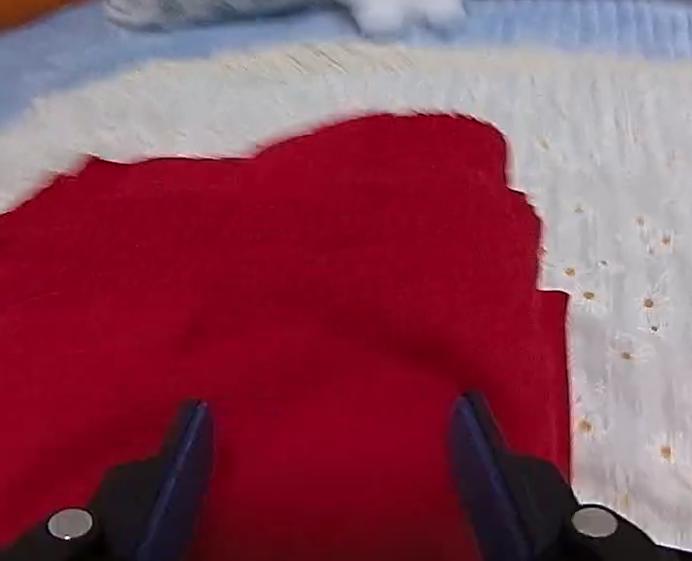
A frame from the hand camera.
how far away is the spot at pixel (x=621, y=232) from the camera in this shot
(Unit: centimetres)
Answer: 27.1 cm
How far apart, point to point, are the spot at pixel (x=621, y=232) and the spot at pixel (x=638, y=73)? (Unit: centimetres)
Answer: 19.0 cm
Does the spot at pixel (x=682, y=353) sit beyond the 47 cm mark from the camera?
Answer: no
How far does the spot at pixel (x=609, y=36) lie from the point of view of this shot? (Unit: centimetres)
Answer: 45.1 cm
